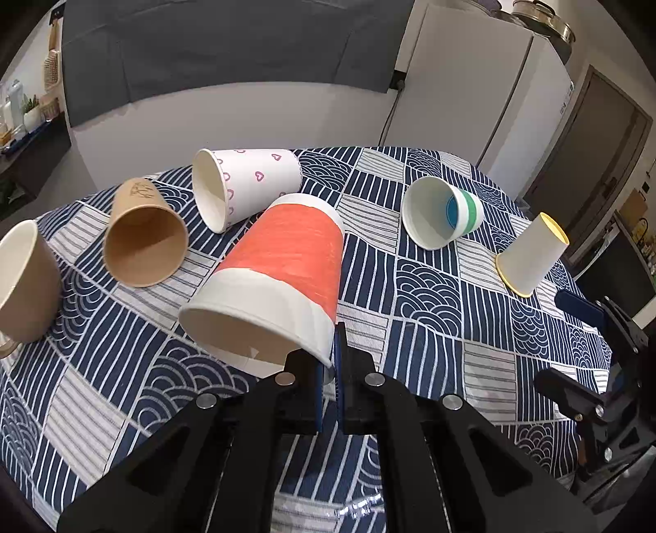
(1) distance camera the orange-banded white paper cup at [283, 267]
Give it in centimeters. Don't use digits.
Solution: ten centimetres
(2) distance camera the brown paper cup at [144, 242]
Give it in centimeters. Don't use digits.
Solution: eighteen centimetres
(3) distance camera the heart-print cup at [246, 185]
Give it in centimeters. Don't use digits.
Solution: eighteen centimetres
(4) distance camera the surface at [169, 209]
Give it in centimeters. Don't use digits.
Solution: fourteen centimetres
